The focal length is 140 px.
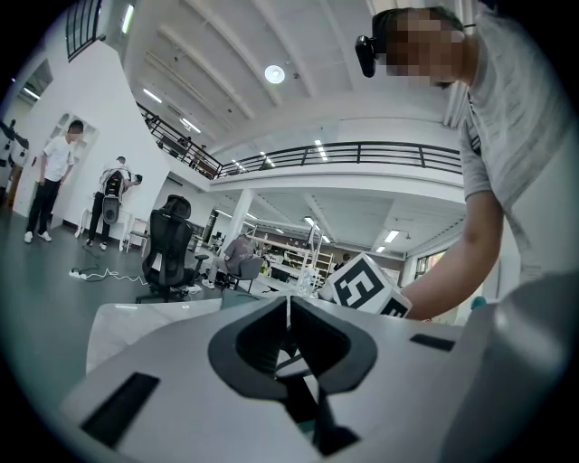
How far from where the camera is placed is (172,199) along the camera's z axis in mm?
1045

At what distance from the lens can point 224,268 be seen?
2.150 meters

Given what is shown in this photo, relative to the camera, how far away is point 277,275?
324.2cm

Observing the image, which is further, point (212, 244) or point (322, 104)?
point (212, 244)

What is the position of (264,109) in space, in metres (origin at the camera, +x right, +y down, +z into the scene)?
(-0.988, -4.961, 4.544)

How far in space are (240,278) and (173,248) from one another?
3.954 ft

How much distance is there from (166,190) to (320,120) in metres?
5.760

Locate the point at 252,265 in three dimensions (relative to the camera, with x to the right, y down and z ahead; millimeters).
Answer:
(-592, 595, 2189)

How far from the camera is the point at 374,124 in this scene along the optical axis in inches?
100.03

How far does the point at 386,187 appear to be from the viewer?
187.5 cm

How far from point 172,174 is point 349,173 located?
5466 mm

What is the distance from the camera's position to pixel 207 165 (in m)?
4.638

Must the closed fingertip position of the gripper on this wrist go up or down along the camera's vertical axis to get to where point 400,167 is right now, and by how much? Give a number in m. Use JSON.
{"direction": "up", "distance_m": 1.078}

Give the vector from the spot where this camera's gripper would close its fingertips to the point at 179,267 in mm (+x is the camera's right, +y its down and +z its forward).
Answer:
(-1040, 304, 963)

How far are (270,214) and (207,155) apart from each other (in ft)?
11.515

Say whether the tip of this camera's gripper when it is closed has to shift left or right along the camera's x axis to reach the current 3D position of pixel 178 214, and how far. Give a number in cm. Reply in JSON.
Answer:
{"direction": "left", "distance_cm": 98.7}

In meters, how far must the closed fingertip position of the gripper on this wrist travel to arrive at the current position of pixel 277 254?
2.879

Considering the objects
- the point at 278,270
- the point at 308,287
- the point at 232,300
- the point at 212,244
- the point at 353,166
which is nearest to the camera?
the point at 232,300

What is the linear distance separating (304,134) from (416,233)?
5.563 m

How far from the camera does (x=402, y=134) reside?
7.116ft

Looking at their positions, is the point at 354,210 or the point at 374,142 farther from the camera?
the point at 354,210

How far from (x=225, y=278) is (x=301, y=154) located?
11.134ft

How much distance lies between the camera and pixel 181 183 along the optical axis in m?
4.344

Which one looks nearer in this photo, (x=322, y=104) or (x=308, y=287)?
(x=308, y=287)

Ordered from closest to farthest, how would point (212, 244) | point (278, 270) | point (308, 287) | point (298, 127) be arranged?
point (308, 287) → point (278, 270) → point (298, 127) → point (212, 244)

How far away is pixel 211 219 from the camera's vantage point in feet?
21.859

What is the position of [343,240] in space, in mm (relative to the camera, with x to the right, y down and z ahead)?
(2651, 552, 6349)
